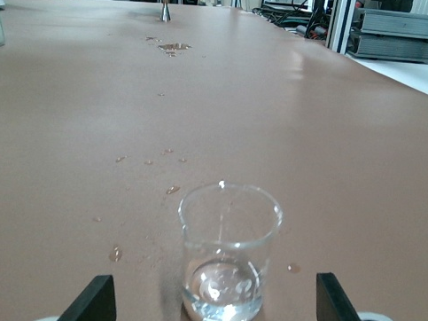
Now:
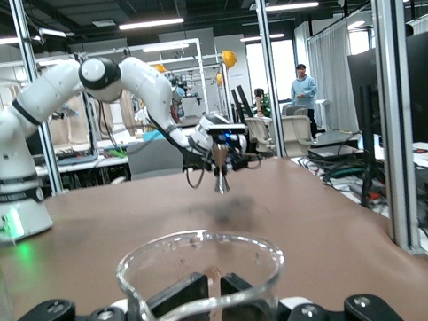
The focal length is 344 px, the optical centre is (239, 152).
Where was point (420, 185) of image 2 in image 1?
[356, 17]
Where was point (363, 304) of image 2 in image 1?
on the gripper
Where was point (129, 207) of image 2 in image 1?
[86, 11]
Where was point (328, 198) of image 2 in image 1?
[275, 31]
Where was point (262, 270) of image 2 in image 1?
moved
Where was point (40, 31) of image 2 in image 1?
out of view
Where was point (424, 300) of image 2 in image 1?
[342, 70]
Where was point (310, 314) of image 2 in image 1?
on the gripper
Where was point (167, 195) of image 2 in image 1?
[124, 10]
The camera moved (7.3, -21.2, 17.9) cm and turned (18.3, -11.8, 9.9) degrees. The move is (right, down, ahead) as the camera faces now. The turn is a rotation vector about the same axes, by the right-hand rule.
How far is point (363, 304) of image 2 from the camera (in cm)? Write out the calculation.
Same point in image 1: it moves with the camera, so can't triangulate
Depth by eye ≈ 10.4 cm
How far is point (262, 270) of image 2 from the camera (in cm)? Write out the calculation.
Same point in image 1: it moved, so can't triangulate
Depth by eye ≈ 13.4 cm
